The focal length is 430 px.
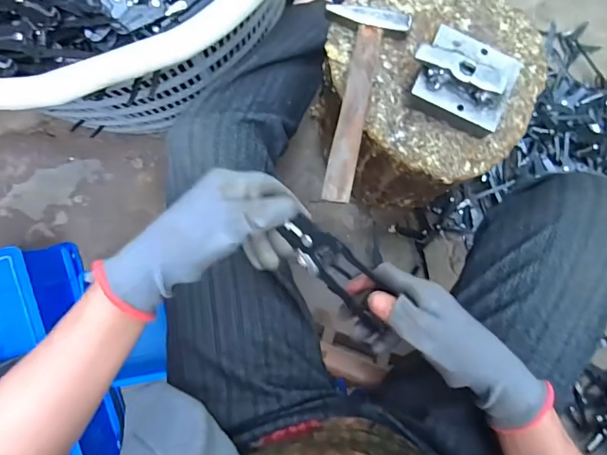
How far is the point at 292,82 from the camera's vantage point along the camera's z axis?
23.65 inches

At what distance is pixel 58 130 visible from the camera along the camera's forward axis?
0.805m

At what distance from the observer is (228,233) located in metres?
0.316

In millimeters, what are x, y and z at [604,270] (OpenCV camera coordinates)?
(262, 37, 361)

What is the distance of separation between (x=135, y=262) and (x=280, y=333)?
0.202 metres

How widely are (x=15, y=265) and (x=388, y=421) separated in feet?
1.849

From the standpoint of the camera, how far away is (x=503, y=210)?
1.409 ft

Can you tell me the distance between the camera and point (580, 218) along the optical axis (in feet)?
1.212

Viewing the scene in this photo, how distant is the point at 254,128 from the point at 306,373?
0.280m

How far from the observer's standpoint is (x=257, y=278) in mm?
469

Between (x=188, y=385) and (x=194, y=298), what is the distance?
86mm

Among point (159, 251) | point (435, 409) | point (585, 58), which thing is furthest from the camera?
point (585, 58)

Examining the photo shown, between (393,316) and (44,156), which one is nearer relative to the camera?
(393,316)

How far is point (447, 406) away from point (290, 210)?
249 millimetres

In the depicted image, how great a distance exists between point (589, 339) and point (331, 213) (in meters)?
0.463

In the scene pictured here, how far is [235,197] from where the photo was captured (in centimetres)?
33.1

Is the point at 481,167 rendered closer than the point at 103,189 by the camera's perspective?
Yes

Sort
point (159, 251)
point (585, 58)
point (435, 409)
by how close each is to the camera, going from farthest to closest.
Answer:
point (585, 58), point (435, 409), point (159, 251)

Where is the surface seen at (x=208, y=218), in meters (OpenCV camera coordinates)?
(-0.067, -0.007, 0.310)

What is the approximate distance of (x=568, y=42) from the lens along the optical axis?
763mm

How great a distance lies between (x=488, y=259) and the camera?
0.415 meters

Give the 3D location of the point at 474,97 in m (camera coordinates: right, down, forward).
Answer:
(0.169, -0.129, 0.410)

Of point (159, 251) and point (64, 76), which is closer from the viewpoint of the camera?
point (159, 251)
